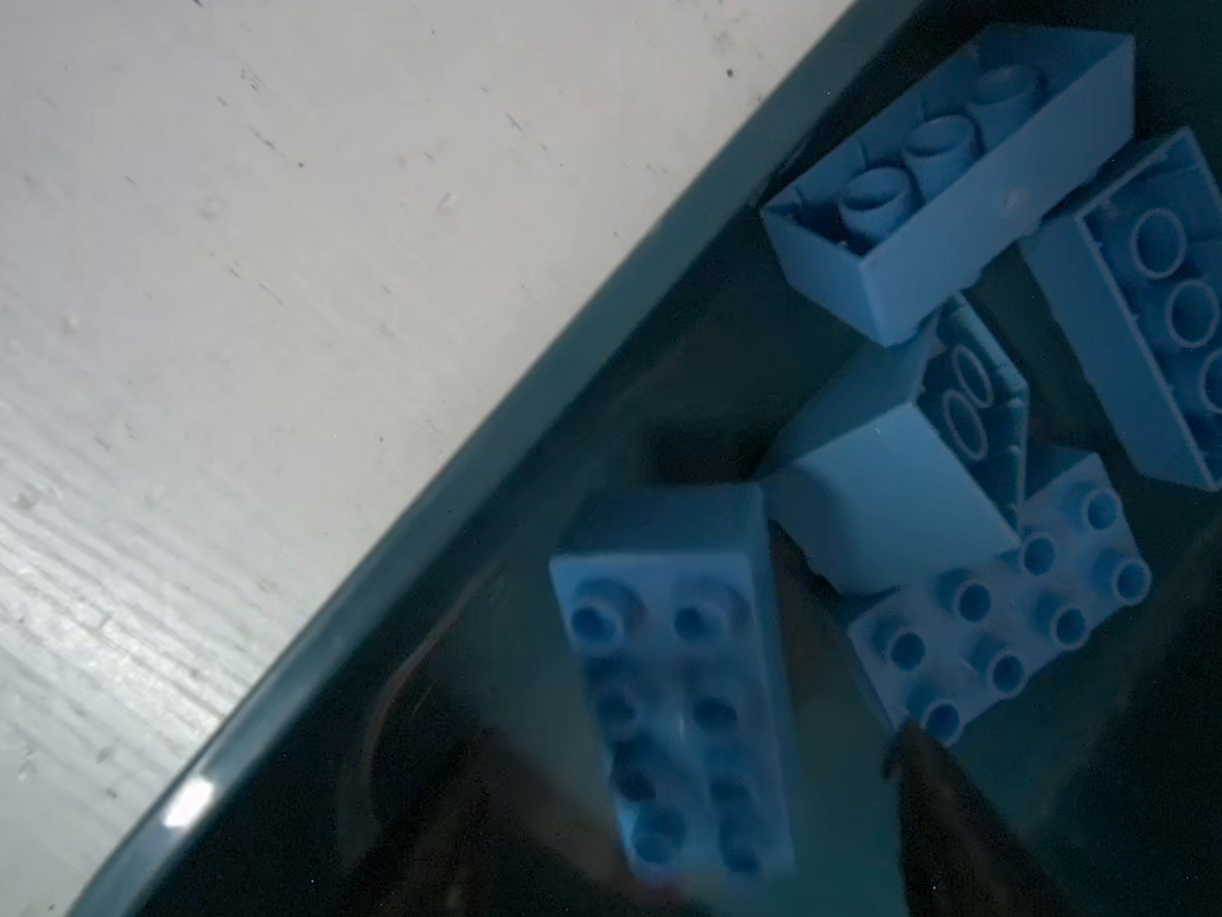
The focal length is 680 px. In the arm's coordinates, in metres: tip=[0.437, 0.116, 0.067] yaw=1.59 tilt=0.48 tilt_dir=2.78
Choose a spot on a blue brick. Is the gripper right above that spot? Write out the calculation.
Blue brick: at (893, 223)
Going straight down, the gripper lands at: (683, 735)
Gap right in the picture ≈ 0.039 m
Gap up in the picture ≈ 0.075 m
Picture right, in the arm's axes = (cos(yaw), sin(yaw)) = (cos(1.59), sin(1.59)) = (-0.019, 1.000)
Picture up, in the arm's axes = (-sin(yaw), cos(yaw)) = (-1.000, -0.019)
Move = gap right × picture right + gap up × picture up = 0.039 × (-0.019, 1.000) + 0.075 × (-1.000, -0.019) = (-0.076, 0.038) m
Target = tip + move = (0.437, 0.116) + (-0.076, 0.038) = (0.361, 0.154) m
Distance to move = √((-0.076)² + 0.038²) = 0.085 m
Lined up (within 0.02 m)? 0.085 ≥ 0.02, so no
